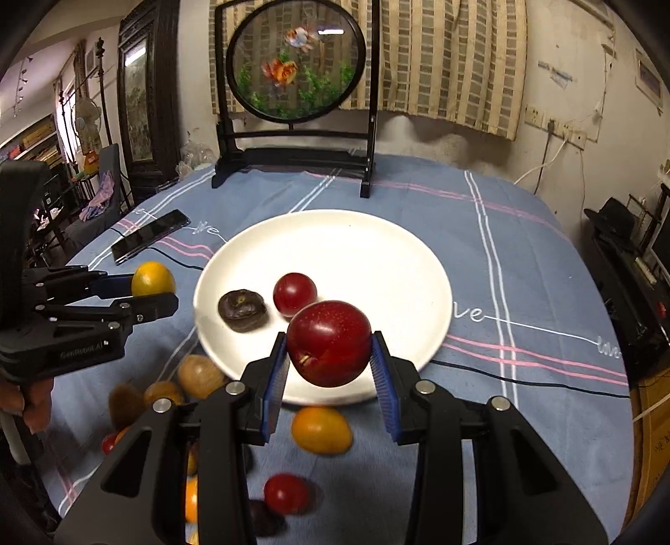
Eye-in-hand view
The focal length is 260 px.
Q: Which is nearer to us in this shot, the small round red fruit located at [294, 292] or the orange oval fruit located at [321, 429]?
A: The orange oval fruit
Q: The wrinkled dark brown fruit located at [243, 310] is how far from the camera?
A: ~22.3 cm
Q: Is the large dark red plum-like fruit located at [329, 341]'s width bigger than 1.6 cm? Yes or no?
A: Yes
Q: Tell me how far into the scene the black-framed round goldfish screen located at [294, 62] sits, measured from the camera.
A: ~37.7 cm
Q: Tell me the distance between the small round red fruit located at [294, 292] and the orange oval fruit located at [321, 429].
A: ~11.8 cm
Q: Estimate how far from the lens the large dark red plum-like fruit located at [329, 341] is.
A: ~10.6 cm
